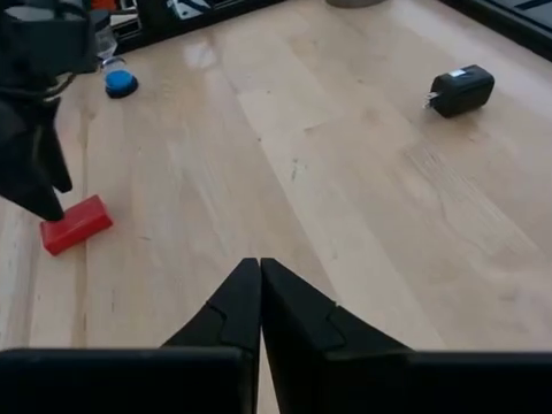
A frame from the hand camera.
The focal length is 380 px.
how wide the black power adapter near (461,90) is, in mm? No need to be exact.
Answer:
38 mm
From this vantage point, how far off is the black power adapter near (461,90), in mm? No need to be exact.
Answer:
327 mm
